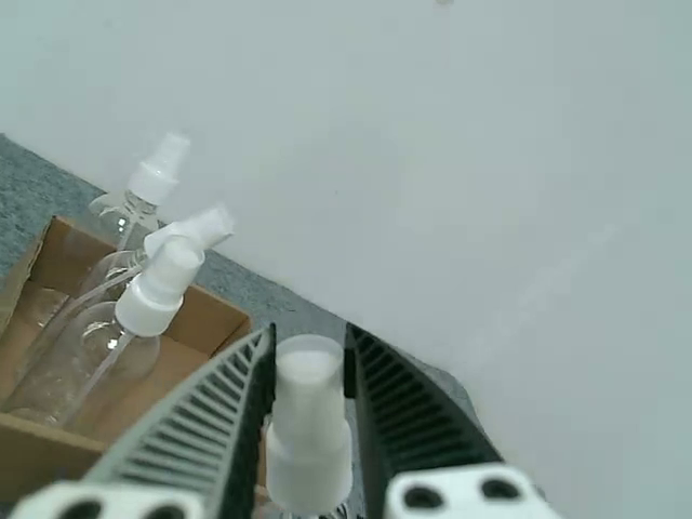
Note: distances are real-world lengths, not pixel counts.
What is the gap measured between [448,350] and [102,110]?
589mm

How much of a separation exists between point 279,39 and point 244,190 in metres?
0.16

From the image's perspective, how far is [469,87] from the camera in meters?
0.52

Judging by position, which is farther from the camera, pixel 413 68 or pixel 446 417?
pixel 413 68

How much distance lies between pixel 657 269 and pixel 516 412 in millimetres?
288

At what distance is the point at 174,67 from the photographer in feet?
1.47

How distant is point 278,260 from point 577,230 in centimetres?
41.0

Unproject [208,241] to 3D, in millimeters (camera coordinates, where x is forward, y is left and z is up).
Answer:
(261, 73, 13)

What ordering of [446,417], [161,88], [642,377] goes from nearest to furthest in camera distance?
1. [446,417]
2. [161,88]
3. [642,377]

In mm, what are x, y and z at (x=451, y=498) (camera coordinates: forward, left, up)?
(70, -15, -33)

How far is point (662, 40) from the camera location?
527 millimetres

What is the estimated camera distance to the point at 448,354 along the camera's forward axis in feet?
2.62

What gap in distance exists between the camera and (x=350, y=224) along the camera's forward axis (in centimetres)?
59.7

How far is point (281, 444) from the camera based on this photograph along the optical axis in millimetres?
141

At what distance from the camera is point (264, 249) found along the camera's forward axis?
23.62 inches

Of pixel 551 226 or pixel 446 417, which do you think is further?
pixel 551 226

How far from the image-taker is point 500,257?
679mm

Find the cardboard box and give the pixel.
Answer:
(222,314)
